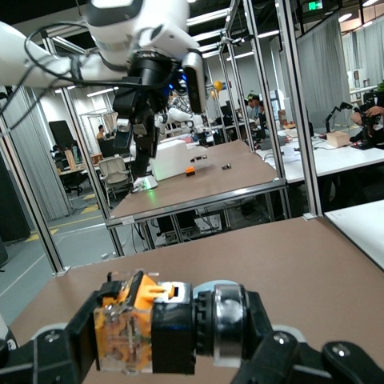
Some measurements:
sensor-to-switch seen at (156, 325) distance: 5 inches
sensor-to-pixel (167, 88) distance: 19 inches
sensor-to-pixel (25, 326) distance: 40 inches
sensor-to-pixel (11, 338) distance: 29 inches
